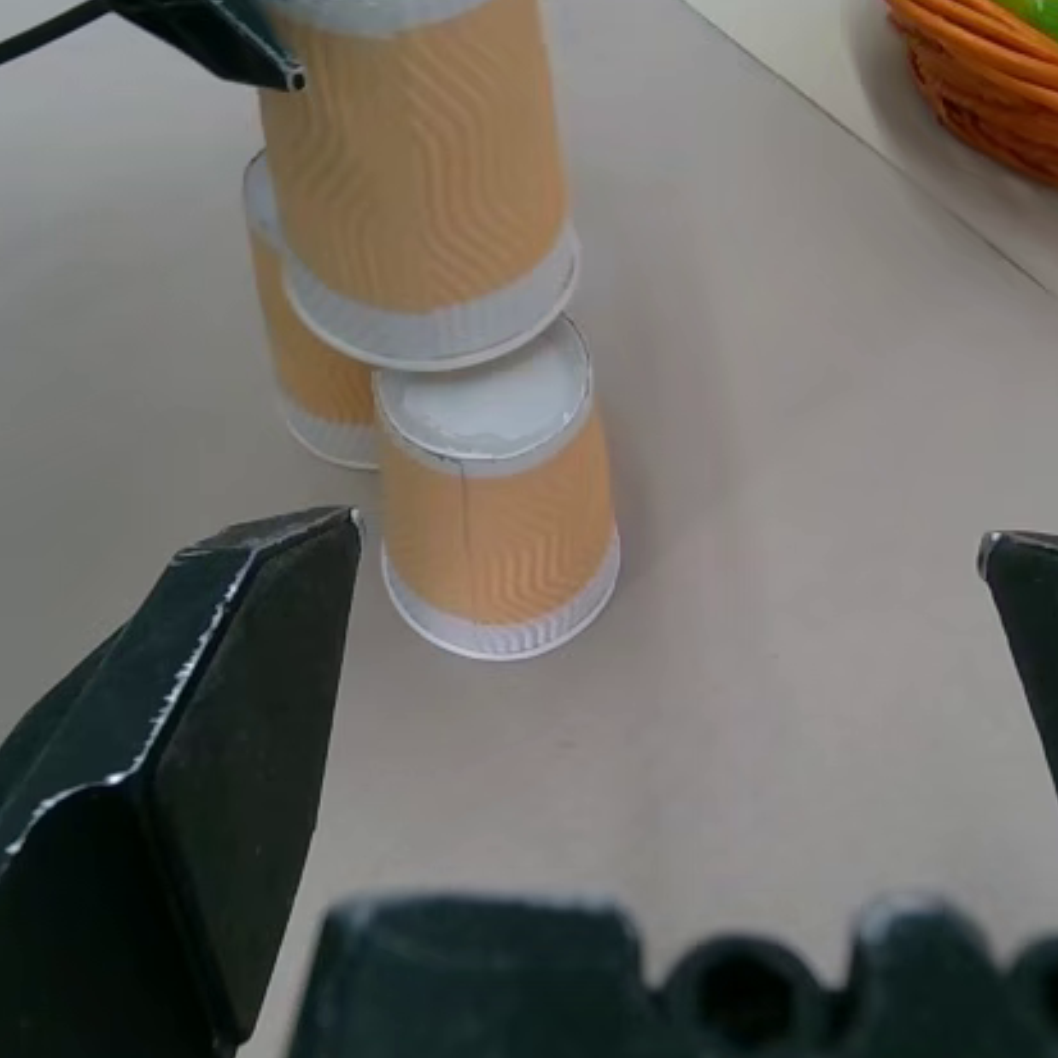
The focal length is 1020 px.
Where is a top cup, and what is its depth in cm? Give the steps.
Location: (413, 160)
Edges: (268, 140), (549, 94)
Size in pixels = sqrt((549 - 268)^2 + (140 - 94)^2) = 285 px
True size ≈ 5.4 cm
Depth = focal length * true size / size in pixels = 1020 * 5.4 / 285 = 19.3 cm
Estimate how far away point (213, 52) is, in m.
0.164
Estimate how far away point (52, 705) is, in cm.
6.4
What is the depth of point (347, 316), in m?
0.213
